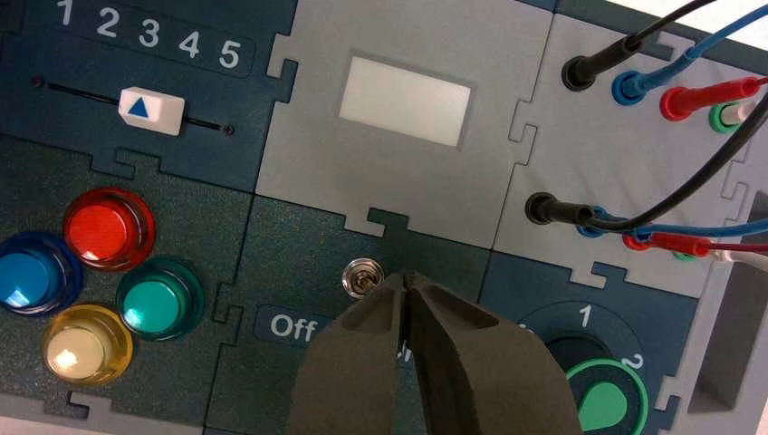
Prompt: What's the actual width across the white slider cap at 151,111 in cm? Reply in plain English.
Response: Close to 1.4 centimeters.

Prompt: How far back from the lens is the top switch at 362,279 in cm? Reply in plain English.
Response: It's about 15.8 centimeters away.

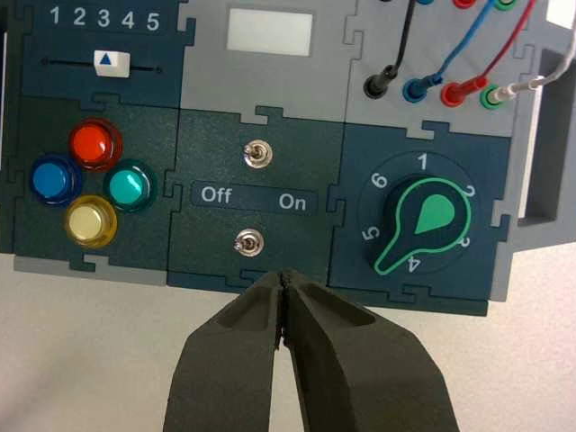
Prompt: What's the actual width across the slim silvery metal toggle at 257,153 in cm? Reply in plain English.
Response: Close to 1.8 centimeters.

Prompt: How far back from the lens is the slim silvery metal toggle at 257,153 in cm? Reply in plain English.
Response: It's about 23.2 centimeters away.

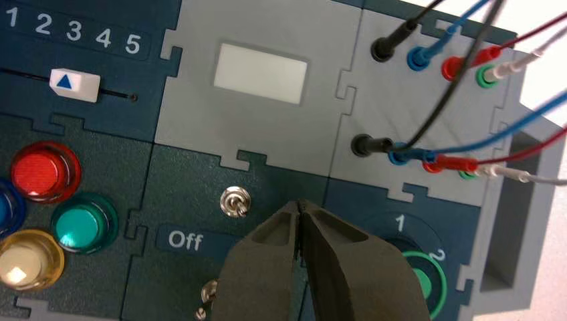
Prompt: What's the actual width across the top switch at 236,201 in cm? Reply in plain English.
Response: Close to 1.7 centimeters.

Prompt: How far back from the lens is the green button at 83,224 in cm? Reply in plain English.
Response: It's about 14.5 centimeters away.

